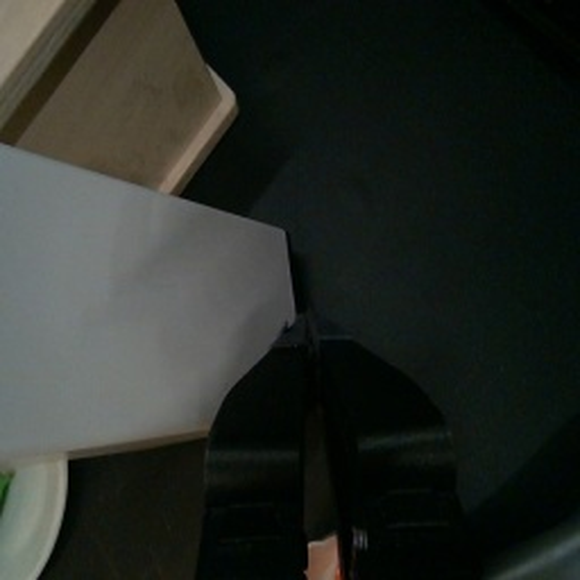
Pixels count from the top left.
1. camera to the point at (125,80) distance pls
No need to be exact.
The depth at the point at (125,80) is 17 centimetres.
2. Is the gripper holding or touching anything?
It doesn't appear to be holding anything, though its tips are right by the edge of the white-topped object and I can't tell if they touch it.
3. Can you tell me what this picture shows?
A dim close-up shows a black two-fingered gripper over a dark surface, next to a flat white-topped object, with a light wooden object at the top left and part of a pale dish at the lower left.
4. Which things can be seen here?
I can see a black gripper, a flat white-topped object, a light wooden object, part of a pale dish with something green in it, a small orange-pink bit at the bottom, and a greyish curved edge at the bottom right.
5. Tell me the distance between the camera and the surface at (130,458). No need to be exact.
Seen from the camera, the surface at (130,458) lies at a depth of 21 centimetres.
